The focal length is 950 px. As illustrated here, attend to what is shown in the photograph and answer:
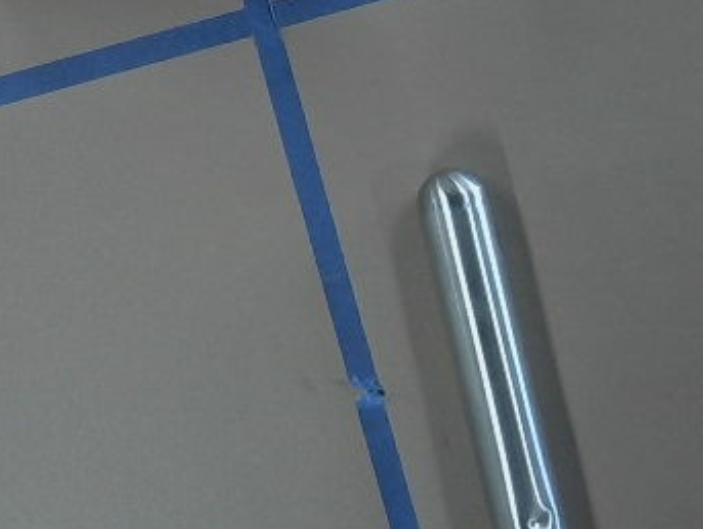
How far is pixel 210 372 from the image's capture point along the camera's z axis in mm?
339

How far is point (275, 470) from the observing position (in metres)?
0.344

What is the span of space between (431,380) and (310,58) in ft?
0.396

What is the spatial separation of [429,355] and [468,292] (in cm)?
2.9

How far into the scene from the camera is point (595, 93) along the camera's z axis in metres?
0.329

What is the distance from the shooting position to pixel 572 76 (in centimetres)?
32.8

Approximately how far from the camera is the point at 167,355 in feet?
1.111

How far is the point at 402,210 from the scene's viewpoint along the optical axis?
13.12 inches

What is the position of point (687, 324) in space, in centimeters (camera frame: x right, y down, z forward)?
(11.8, 2.1, 33.9)

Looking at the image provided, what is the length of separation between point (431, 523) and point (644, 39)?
0.186 metres

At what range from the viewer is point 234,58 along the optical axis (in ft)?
1.071

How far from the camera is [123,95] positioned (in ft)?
1.074

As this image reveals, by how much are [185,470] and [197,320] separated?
0.054 m

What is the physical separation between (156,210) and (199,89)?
45 mm

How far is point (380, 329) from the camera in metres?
0.338

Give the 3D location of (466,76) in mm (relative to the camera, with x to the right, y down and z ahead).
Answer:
(40, -65, 328)

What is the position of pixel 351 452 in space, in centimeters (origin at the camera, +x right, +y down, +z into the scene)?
(0.0, 6.6, 34.3)

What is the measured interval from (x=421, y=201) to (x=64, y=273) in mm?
127
